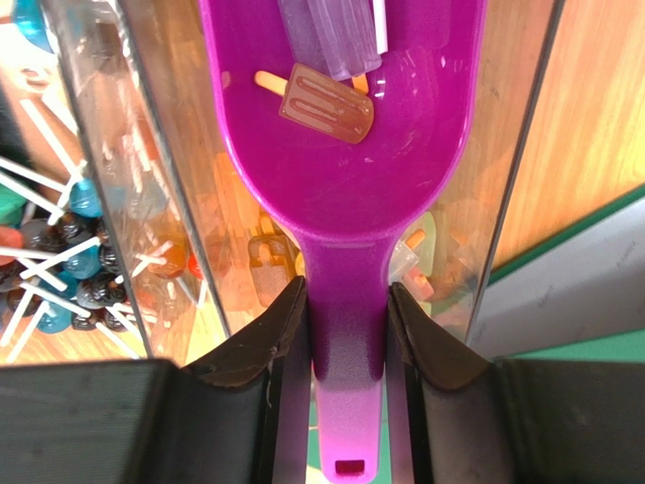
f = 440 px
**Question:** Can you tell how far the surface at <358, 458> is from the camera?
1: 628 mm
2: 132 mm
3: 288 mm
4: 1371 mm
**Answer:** 2

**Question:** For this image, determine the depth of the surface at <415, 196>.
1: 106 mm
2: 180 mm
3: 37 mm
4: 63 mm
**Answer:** 1

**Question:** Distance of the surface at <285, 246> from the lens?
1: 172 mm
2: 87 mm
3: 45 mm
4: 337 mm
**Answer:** 1

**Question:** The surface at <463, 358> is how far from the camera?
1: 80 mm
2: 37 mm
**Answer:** 1

